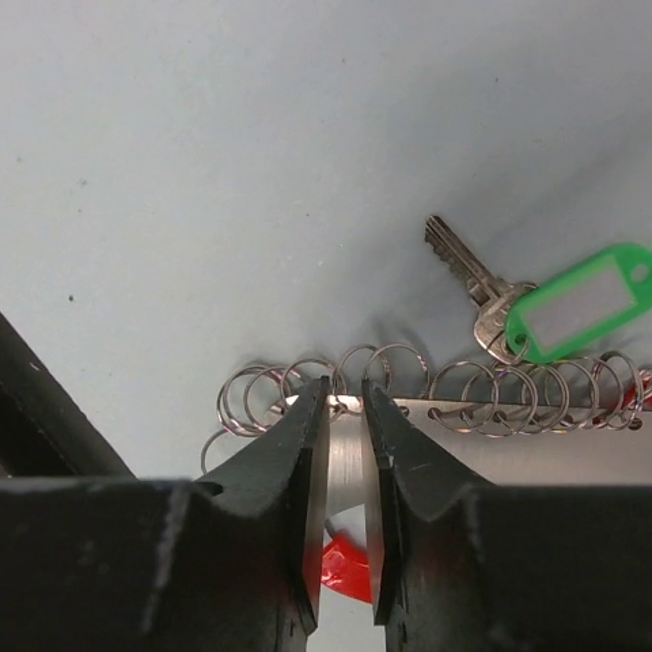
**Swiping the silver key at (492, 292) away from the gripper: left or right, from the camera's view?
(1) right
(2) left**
1

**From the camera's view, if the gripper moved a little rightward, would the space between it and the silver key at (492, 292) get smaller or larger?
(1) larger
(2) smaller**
2

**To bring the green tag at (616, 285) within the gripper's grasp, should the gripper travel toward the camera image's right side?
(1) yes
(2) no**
1

